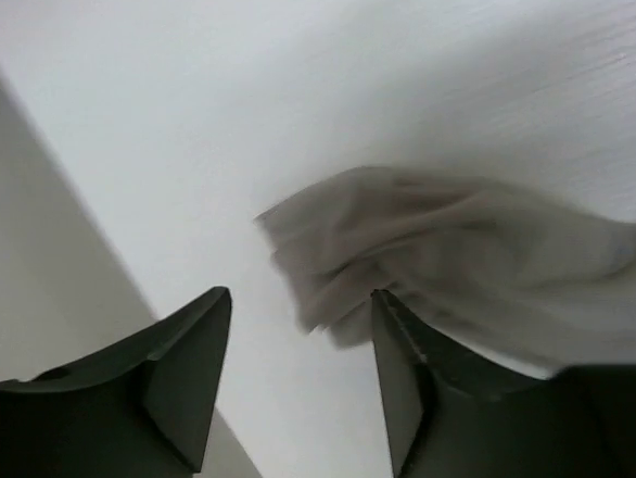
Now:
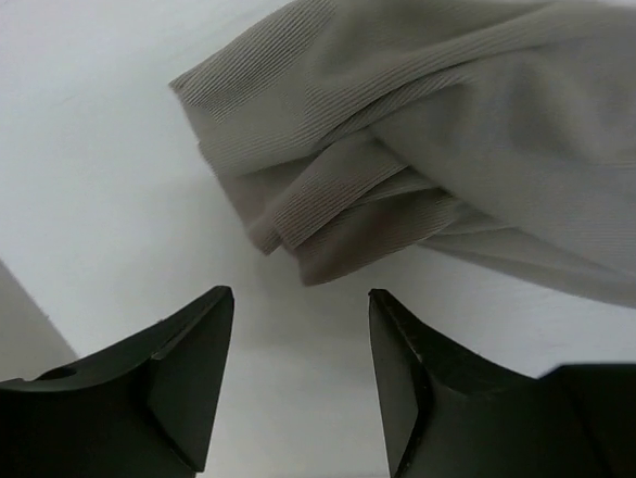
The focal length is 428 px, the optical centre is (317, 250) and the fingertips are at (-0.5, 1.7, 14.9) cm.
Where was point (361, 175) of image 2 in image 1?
[367, 285]
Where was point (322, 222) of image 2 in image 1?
[345, 311]
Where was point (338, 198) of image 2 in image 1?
[354, 297]
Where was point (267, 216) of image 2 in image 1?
[310, 305]
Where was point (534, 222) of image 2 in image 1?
[479, 320]
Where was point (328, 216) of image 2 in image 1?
[349, 308]
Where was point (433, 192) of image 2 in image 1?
[413, 297]
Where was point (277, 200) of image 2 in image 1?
[316, 297]
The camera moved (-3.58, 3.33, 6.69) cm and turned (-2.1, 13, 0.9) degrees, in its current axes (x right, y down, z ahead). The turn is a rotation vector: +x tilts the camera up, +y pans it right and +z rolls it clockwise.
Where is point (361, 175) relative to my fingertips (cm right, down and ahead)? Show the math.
Same point in image 1: (367, 285)
Lens distortion: small
Without the rotation = (367, 285) rotated by (2.1, -13, -0.9) degrees = (270, 269)
Disparity in y = 269 - 175 = 94 px
Pixels from centre = 269 - 250 = 19 px
Depth = (focal length × move down - pixels from centre × move ahead) / disparity = (428 × 3.33 - 19 × 6.69) / 94 = (1425.24 - 127.11) / 94 = 1298.13 / 94 = 13.8 cm
Right of the camera = (x - centre x) × depth / focal length = (361 - 317) × 13.8 / 428 = 1.4 cm
Down from the camera = (y - centre y) × depth / focal length = (175 - 250) × 13.8 / 428 = -2.4 cm
From the fingertips = (right, down, depth) - fingertips = (1.4, -2.4, 13.8) - (-0.5, 1.7, 14.9) = (1.9, -4.1, -1.1) cm
Would closing now pinch that exact spot? no
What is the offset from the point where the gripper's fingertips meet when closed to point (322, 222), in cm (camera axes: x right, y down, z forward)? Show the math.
Same point in image 1: (345, 311)
Lens distortion: small
Without the rotation = (345, 311) rotated by (2.1, -13, -0.9) degrees = (248, 296)
Disparity in x = 248 - 322 = -74 px
Pixels from centre = 248 - 317 = -69 px
Depth = (focal length × move right - pixels from centre × move ahead) / disparity = (428 × (-3.58) - (-69) × 6.69) / (-74) = (-1532.24 - (-461.61)) / (-74) = -1070.63 / (-74) = 14.5 cm
Right of the camera = (x - centre x) × depth / focal length = (322 - 317) × 14.5 / 428 = 0.2 cm
Down from the camera = (y - centre y) × depth / focal length = (222 - 250) × 14.5 / 428 = -0.9 cm
From the fingertips = (right, down, depth) - fingertips = (0.2, -0.9, 14.5) - (-0.5, 1.7, 14.9) = (0.7, -2.6, -0.4) cm
Would closing now pinch that exact spot? no
